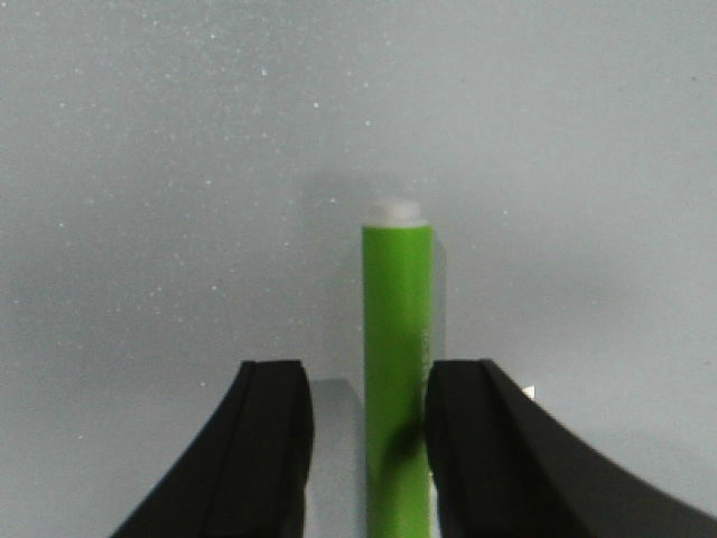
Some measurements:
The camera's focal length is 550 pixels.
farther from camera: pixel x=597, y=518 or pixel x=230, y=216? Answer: Pixel x=230, y=216.
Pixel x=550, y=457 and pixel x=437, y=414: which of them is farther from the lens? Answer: Pixel x=437, y=414.
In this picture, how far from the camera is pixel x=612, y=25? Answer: Around 13.1 centimetres.
